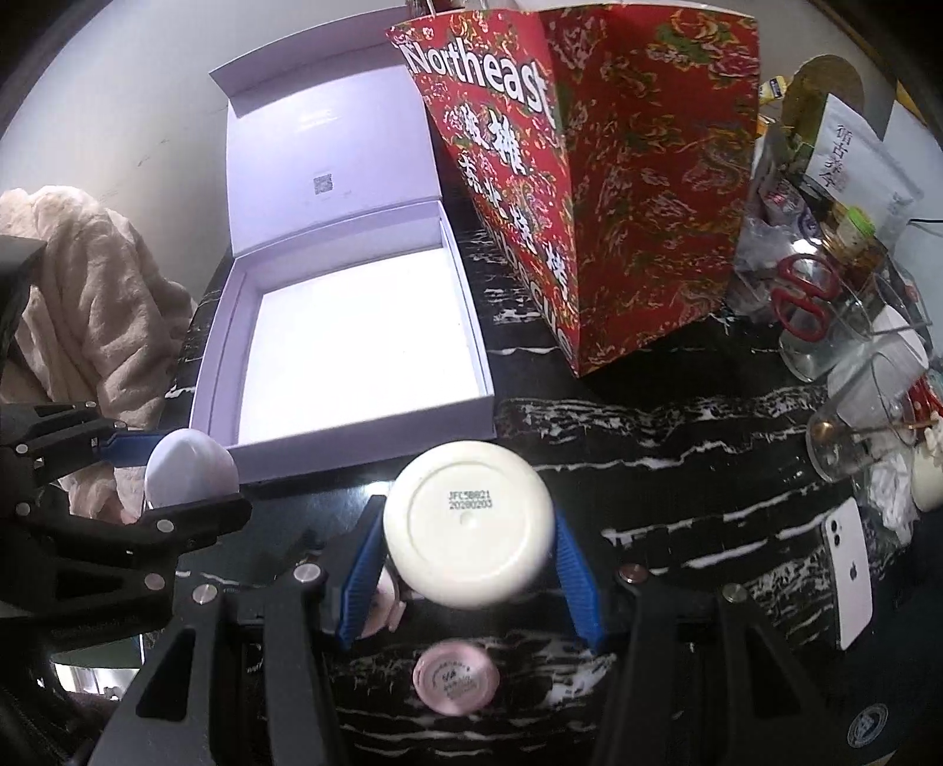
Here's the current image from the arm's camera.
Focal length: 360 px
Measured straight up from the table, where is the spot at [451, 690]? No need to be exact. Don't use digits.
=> twenty-three millimetres
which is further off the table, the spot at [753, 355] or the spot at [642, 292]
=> the spot at [642, 292]
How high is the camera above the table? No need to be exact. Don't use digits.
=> two hundred thirty-nine millimetres
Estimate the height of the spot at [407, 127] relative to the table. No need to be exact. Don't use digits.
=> one hundred twenty-three millimetres
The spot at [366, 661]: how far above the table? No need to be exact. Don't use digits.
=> zero millimetres
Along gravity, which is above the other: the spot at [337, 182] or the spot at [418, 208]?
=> the spot at [337, 182]
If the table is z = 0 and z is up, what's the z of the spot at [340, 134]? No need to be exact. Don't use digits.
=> one hundred thirty millimetres
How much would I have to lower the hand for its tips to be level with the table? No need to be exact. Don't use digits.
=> one hundred seven millimetres
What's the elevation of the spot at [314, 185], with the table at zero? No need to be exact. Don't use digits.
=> ninety-three millimetres
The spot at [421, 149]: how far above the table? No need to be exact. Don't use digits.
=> one hundred two millimetres
